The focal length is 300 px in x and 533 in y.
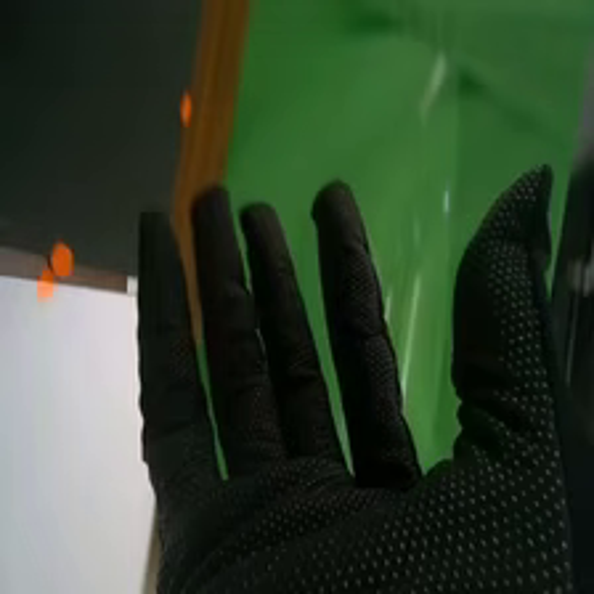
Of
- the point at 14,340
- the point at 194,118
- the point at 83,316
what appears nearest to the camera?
the point at 14,340

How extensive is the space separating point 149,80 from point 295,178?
250 mm

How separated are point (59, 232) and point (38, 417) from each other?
0.256ft

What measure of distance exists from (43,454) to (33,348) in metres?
0.052

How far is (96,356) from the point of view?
10.49 inches

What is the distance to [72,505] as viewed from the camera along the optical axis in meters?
0.260

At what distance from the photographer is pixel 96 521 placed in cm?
29.3

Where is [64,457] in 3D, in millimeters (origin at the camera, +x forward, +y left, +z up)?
(246, 194, -76)

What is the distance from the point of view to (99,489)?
0.957 feet

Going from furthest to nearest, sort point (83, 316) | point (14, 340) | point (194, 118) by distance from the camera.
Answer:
point (194, 118) → point (83, 316) → point (14, 340)

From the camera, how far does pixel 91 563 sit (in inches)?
11.56

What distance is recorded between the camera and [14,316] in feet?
0.628

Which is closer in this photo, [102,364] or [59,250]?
[59,250]

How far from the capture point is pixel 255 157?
19.51 inches

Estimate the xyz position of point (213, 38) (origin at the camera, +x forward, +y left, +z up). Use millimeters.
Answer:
(397, 115, 192)

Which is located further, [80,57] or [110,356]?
[110,356]

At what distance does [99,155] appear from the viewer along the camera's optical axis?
241 millimetres

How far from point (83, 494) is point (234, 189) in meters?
0.314

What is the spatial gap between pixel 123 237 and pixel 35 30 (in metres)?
0.115

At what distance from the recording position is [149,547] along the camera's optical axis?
0.411 m

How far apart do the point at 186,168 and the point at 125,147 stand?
4.36 inches

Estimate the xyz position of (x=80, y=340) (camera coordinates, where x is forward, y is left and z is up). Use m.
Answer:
(0.247, 0.182, -0.021)

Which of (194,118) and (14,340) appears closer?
(14,340)
